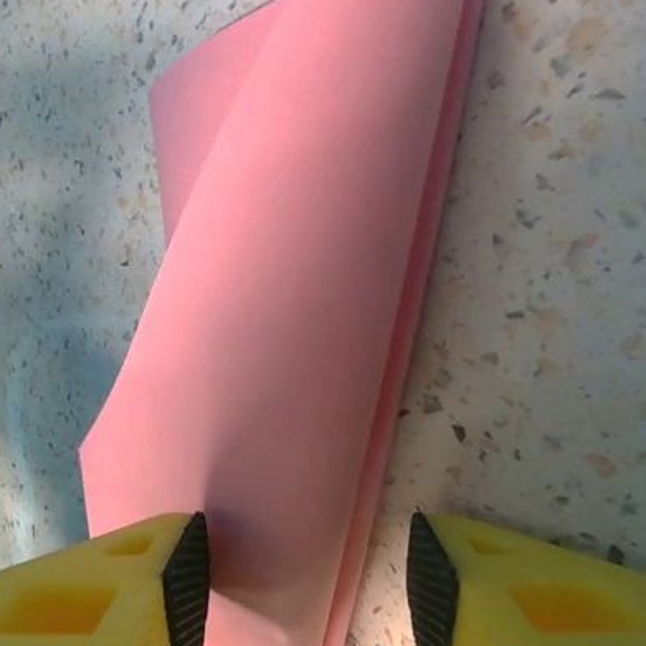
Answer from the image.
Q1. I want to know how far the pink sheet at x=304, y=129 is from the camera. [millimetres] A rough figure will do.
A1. Close to 89 millimetres.

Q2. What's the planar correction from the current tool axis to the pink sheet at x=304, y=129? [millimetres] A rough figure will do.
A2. You'd move 1 millimetre to the left and 55 millimetres up.

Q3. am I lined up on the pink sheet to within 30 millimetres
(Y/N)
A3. N

